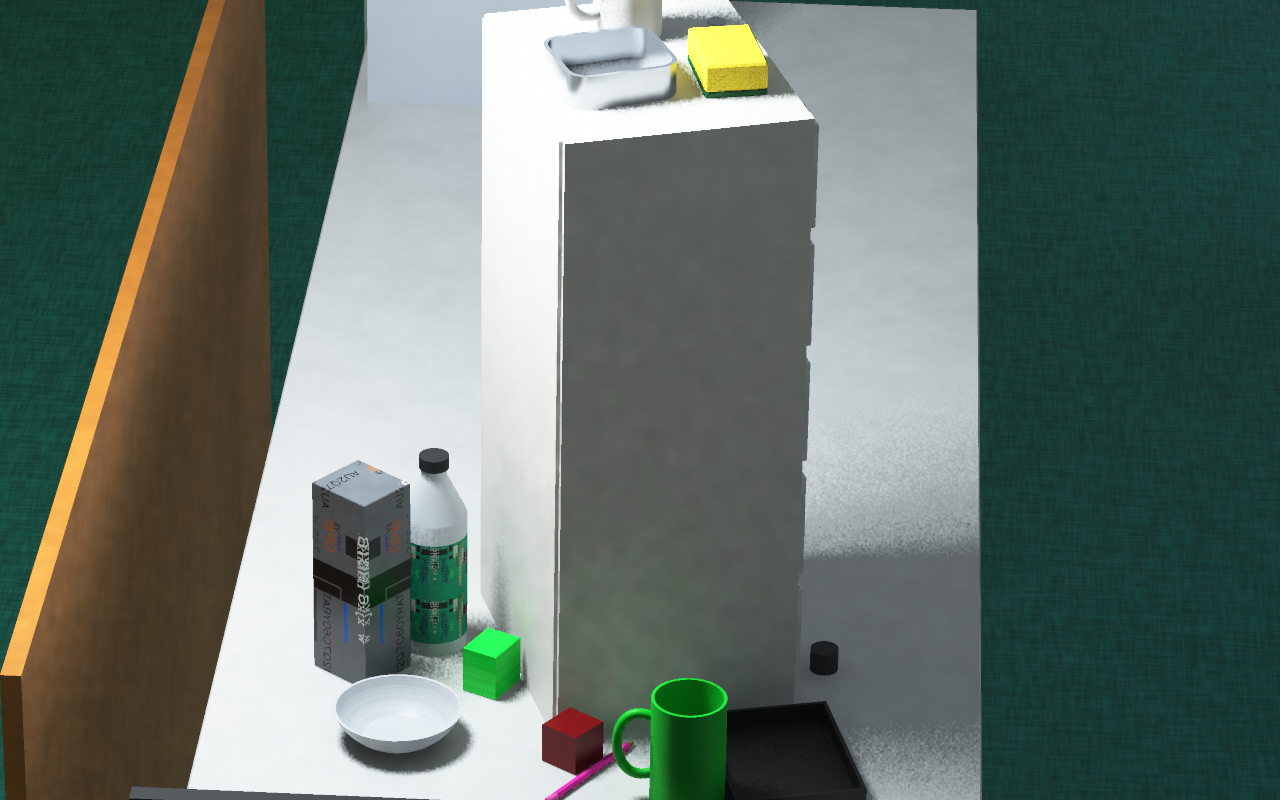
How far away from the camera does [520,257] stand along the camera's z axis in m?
5.182

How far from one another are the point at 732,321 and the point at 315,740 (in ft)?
1.947

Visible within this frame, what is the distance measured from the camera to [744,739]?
5275 mm

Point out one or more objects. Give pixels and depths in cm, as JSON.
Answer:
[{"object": "pencil", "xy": [586, 774], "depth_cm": 520.5}, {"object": "box", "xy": [361, 573], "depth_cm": 529.1}]

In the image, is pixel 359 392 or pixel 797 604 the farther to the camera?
pixel 359 392

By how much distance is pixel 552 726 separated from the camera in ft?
17.109

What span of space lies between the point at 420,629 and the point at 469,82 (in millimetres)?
1315

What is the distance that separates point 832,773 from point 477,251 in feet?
3.912

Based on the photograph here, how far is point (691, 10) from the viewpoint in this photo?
17.221ft

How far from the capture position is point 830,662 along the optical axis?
17.668 ft

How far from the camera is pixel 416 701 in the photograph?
530.6cm

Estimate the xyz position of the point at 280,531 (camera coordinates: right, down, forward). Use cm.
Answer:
(-37.5, 13.7, 563.2)

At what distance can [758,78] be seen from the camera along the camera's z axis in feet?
16.624

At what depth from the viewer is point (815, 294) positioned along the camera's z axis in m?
6.139

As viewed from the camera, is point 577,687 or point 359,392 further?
point 359,392

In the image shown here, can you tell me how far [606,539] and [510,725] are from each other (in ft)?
0.779

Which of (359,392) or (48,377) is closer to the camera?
(359,392)

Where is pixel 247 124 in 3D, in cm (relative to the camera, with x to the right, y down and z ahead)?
(-49.2, -34.6, 677.9)
